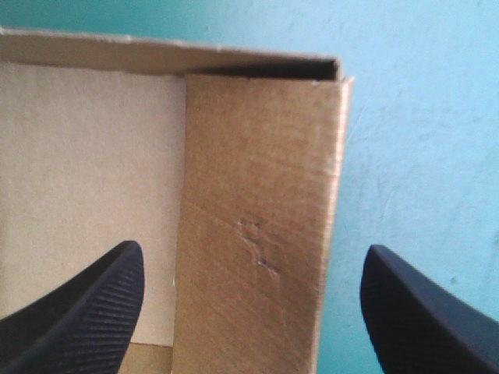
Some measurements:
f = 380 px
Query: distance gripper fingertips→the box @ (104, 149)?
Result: 16.9 cm.
